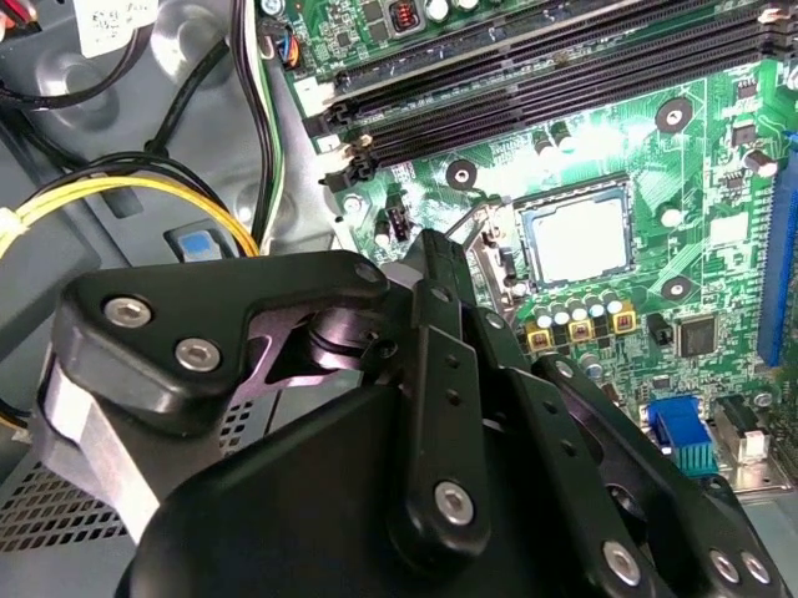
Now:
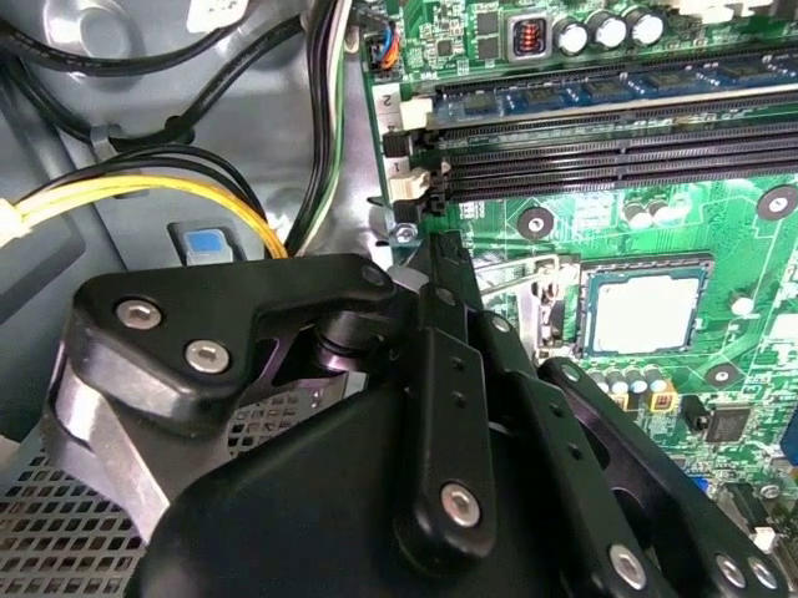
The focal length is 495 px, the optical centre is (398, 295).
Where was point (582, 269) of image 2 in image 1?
[514, 209]
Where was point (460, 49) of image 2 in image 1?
[356, 37]
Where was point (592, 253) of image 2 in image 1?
[519, 193]
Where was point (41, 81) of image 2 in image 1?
[44, 131]
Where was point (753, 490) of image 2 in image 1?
[744, 400]
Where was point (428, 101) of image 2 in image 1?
[330, 84]
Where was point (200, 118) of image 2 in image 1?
[168, 139]
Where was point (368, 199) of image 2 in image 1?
[319, 182]
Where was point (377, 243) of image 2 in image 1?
[335, 220]
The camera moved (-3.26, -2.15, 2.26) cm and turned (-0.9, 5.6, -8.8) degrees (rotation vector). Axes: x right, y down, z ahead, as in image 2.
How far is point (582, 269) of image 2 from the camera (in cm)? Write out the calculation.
Same point in image 1: (514, 209)
Lens distortion: small
Corrected for the turn = (514, 209) rotated by (0.9, -5.6, 8.8) degrees = (476, 218)
Disparity in x = 476 - 582 = -106 px
Pixels from centre = 476 - 398 = 78 px
Depth = (focal length × move right - pixels from centre × move ahead) / disparity = (495 × (-3.26) - 78 × 2.26) / (-106) = (-1613.7 - 176.28) / (-106) = -1789.98 / (-106) = 16.9 cm
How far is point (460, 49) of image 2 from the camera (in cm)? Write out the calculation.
Same point in image 1: (356, 37)
Lens distortion: small
Corrected for the turn = (356, 37) rotated by (0.9, -5.6, 8.8) degrees = (348, 17)
Disparity in x = 348 - 460 = -112 px
Pixels from centre = 348 - 398 = -50 px
Depth = (focal length × move right - pixels from centre × move ahead) / disparity = (495 × (-3.26) - (-50) × 2.26) / (-112) = (-1613.7 - (-113)) / (-112) = -1500.7 / (-112) = 13.4 cm
